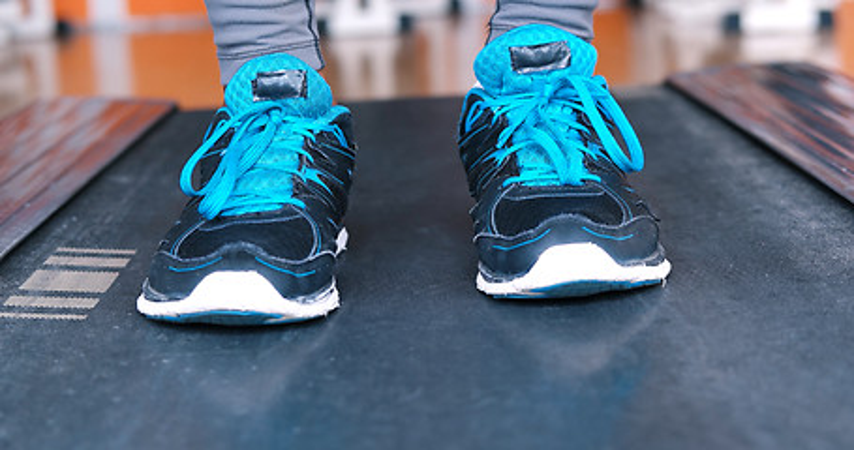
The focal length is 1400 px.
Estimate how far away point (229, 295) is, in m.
0.706
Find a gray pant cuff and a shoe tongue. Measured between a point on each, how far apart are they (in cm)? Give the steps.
Gray pant cuff: at (244, 57), depth ≈ 85.3 cm
Shoe tongue: at (532, 59), depth ≈ 81.5 cm
Difference in the image plane ≈ 17.2 cm
Depth difference = 85.3 - 81.5 = 3.8 cm
Straight-line distance = √(difference in the image plane² + depth difference²) = √(17.2² + 3.8²) = 17.6 cm
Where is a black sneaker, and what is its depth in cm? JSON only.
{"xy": [552, 173], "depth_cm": 77.2}
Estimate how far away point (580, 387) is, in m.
0.660
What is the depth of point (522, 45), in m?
0.814
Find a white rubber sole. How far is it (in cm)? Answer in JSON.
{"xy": [243, 300], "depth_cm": 70.6}
